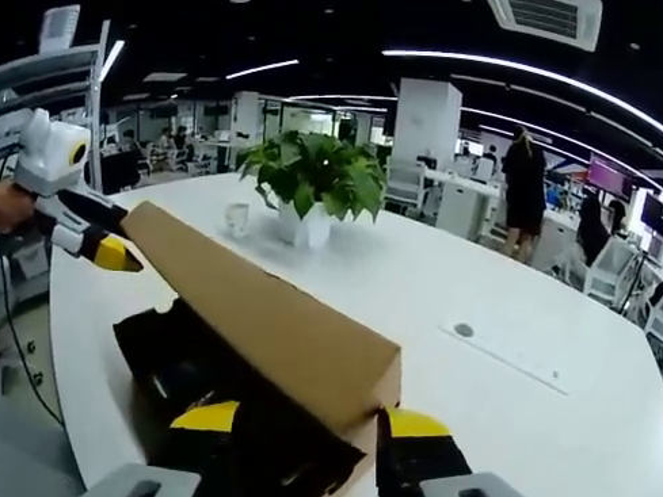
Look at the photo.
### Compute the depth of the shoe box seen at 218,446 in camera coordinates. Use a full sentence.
Measured from the camera, the shoe box seen at 218,446 is 2.5 inches away.

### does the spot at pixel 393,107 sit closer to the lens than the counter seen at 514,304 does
no

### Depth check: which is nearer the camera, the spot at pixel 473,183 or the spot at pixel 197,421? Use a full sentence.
Looking at the spot at pixel 473,183 and the spot at pixel 197,421, what sits nearer the lens is the spot at pixel 197,421.

